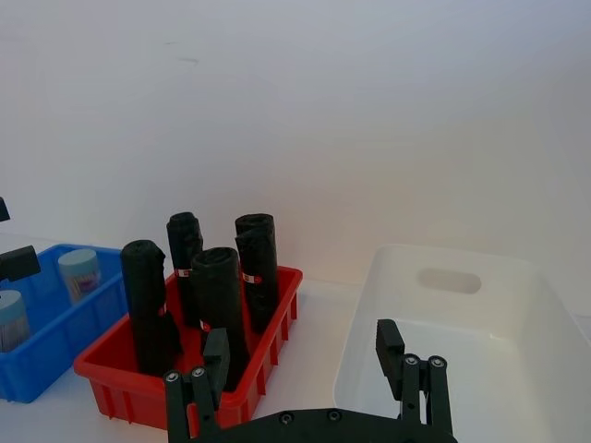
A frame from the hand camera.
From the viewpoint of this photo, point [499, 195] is 493 millimeters away.
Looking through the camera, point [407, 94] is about 480 millimeters away.
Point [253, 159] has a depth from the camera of 576 millimeters.
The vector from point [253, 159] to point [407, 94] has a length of 245 millimeters.
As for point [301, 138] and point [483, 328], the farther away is point [301, 138].
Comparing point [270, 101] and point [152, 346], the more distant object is point [270, 101].
